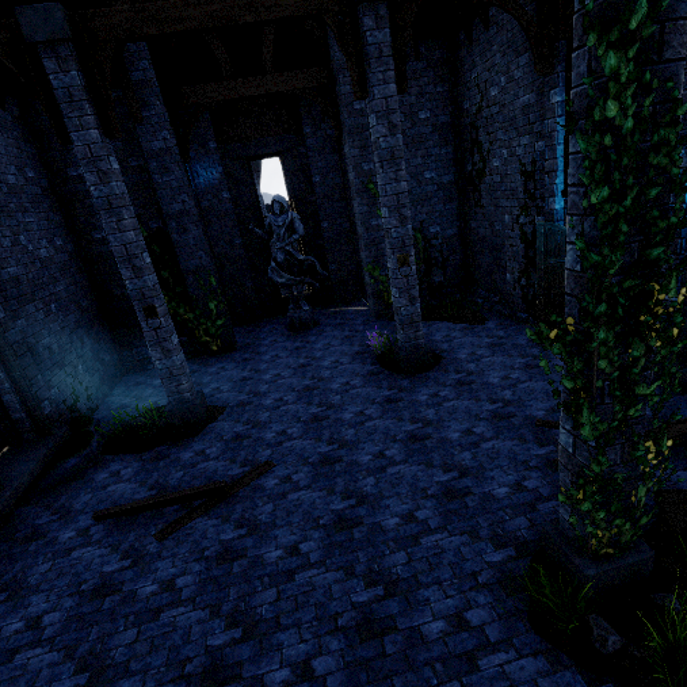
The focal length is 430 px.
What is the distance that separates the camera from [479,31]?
10.8 metres

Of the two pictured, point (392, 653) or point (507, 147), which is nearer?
point (392, 653)

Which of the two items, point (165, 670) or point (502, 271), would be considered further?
point (502, 271)

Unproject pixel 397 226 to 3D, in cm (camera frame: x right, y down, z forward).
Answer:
(107, -224, 859)

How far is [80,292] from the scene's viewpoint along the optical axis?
1155cm

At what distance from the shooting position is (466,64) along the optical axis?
1169 centimetres

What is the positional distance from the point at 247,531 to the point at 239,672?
1.89m

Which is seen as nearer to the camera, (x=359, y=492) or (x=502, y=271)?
(x=359, y=492)

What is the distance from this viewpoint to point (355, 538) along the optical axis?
5.17 m

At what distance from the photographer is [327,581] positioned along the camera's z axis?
463cm

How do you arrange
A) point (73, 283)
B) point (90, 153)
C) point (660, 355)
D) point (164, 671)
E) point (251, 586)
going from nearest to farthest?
point (660, 355)
point (164, 671)
point (251, 586)
point (90, 153)
point (73, 283)

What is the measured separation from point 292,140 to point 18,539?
1329cm

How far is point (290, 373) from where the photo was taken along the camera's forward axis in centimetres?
1078

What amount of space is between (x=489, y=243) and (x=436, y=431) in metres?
7.22

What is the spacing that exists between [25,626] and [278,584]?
2931 mm

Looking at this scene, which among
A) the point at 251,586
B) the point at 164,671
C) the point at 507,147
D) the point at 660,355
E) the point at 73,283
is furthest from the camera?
the point at 73,283

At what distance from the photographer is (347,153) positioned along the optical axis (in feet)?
41.6

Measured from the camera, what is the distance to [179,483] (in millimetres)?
7028

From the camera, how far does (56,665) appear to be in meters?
4.27

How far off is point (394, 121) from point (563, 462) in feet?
21.8

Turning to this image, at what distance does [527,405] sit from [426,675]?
193 inches

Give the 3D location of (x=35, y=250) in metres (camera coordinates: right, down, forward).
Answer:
(-6.78, -2.03, 9.94)

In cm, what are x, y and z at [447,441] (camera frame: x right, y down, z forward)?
(167, 157, 678)
